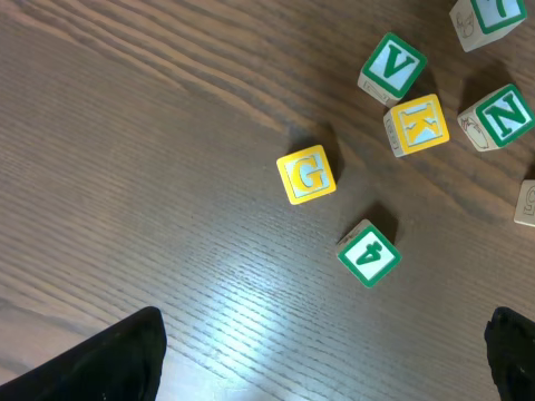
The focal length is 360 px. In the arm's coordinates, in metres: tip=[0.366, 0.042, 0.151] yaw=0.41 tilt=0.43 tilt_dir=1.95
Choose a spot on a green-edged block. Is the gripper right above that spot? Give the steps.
Green-edged block: at (368, 254)
Spot straight below the gripper: (317, 242)
Error right in the picture ≈ 0.031 m
Error up in the picture ≈ -0.004 m
Picture right, in the arm's axes = (cos(yaw), sin(yaw)) = (cos(0.41), sin(0.41)) = (0.917, 0.399)
Picture up, in the arm's axes = (-sin(yaw), cos(yaw)) = (-0.399, 0.917)
Move = error right × picture right + error up × picture up = 0.031 × (0.917, 0.399) + (-0.004) × (-0.399, 0.917) = (0.030, 0.009) m
Target = tip + move = (0.366, 0.042) + (0.030, 0.009) = (0.396, 0.051) m
Distance to move = √(0.030² + 0.009²) = 0.031 m
Lined up (within 0.02 m)? 0.031 ≥ 0.02, so no
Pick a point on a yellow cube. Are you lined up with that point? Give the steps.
Yellow cube: at (303, 166)
Spot straight below the gripper: (317, 242)
Error right in the picture ≈ -0.009 m
Error up in the picture ≈ 0.051 m
Picture right, in the arm's axes = (cos(yaw), sin(yaw)) = (cos(0.41), sin(0.41)) = (0.917, 0.399)
Picture up, in the arm's axes = (-sin(yaw), cos(yaw)) = (-0.399, 0.917)
Move = error right × picture right + error up × picture up = -0.009 × (0.917, 0.399) + 0.051 × (-0.399, 0.917) = (-0.029, 0.043) m
Target = tip + move = (0.366, 0.042) + (-0.029, 0.043) = (0.337, 0.085) m
Distance to move = √((-0.029)² + 0.043²) = 0.052 m
Lined up (within 0.02 m)? 0.052 ≥ 0.02, so no
